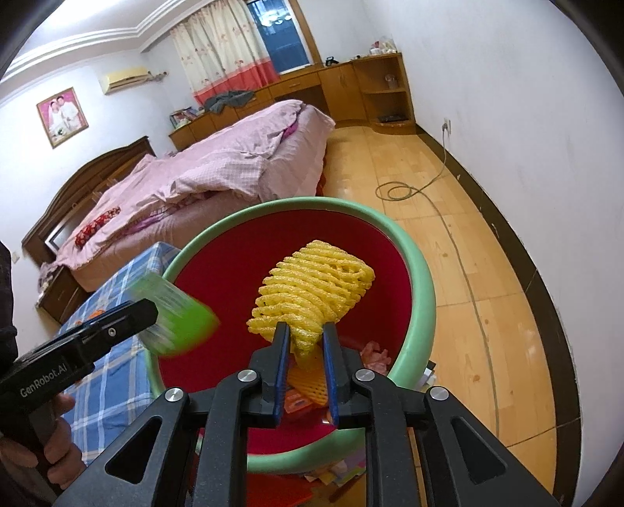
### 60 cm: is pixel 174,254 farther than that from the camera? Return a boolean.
False

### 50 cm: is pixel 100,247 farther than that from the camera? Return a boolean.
True

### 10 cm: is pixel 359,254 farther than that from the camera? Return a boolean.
True

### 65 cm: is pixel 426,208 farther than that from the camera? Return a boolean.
True

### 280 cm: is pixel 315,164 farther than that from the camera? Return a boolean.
False

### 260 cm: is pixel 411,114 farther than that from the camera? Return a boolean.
False

